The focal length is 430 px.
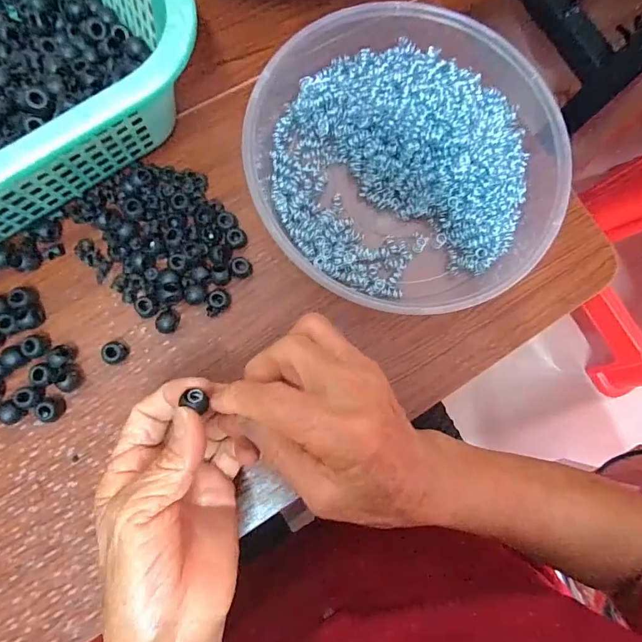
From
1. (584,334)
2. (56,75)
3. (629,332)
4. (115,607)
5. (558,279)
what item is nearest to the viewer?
(115,607)

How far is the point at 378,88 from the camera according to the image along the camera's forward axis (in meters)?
0.312

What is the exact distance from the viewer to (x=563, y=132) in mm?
302

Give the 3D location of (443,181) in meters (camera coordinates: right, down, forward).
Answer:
(0.089, -0.102, 0.311)

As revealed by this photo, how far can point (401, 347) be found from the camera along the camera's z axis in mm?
317

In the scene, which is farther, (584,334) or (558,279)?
(584,334)

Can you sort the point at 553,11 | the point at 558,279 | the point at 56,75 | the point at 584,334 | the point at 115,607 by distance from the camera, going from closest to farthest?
the point at 115,607 → the point at 56,75 → the point at 558,279 → the point at 553,11 → the point at 584,334

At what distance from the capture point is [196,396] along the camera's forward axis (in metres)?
0.229

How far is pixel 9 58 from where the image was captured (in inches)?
11.53

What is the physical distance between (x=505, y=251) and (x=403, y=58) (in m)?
0.168

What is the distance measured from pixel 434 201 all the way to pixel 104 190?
0.242 metres

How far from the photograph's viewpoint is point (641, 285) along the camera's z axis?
0.935 meters

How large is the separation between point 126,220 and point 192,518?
201 millimetres

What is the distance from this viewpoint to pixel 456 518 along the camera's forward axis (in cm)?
22.6

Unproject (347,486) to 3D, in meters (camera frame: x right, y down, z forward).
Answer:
(0.012, 0.077, 0.201)

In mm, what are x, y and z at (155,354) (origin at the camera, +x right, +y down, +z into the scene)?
(-115, 23, 301)

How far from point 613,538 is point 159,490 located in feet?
0.853

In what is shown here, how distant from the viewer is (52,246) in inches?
11.96

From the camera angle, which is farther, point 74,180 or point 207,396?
point 74,180

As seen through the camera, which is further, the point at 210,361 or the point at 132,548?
the point at 210,361

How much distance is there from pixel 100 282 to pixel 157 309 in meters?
0.046

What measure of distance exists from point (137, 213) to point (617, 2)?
0.450 m

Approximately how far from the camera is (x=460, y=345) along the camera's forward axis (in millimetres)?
319
